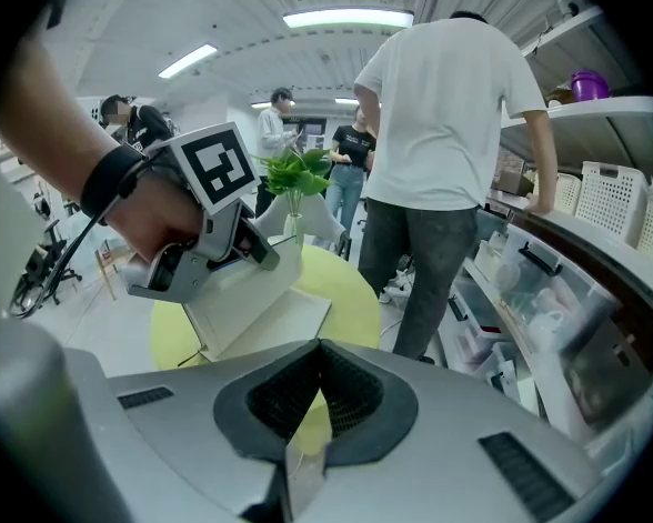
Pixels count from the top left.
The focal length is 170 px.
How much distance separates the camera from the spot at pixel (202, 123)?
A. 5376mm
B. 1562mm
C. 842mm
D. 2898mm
D
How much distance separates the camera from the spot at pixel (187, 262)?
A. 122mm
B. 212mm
A
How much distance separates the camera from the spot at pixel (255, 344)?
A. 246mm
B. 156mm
A
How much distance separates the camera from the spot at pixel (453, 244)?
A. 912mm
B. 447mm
B
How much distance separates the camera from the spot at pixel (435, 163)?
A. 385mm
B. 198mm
A
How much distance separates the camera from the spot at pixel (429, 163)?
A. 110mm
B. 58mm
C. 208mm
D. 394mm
D
